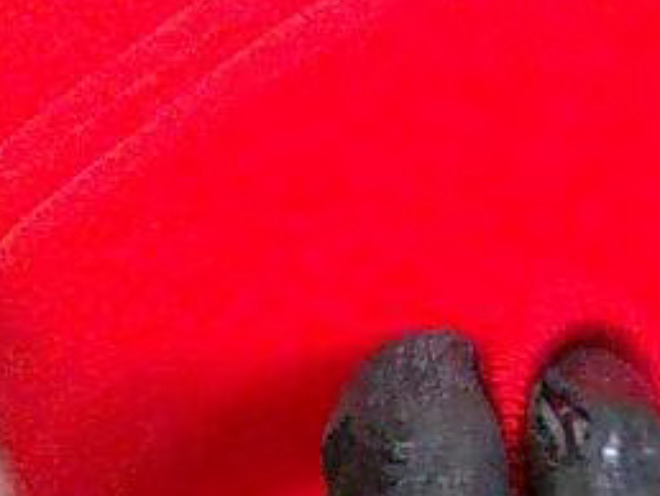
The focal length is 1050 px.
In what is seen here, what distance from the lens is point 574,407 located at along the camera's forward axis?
7.2 cm

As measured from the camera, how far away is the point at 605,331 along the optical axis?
8.2cm

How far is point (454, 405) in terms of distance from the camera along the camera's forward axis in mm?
73

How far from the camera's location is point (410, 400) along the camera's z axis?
0.241 ft
